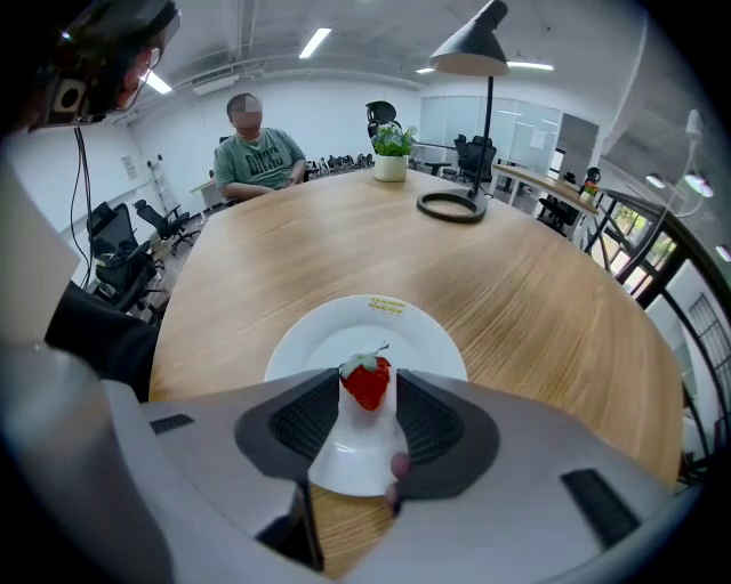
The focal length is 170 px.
Q1. Locate the small white plate with one point.
A1. (x=344, y=331)

Q2. Give the pixel coordinates of the red strawberry.
A2. (x=368, y=383)

Q3. Which has the larger distance to the camera, the spot at (x=227, y=335) or the spot at (x=396, y=207)?
A3. spot at (x=396, y=207)

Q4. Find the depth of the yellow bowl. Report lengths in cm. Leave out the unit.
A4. Yellow bowl not found

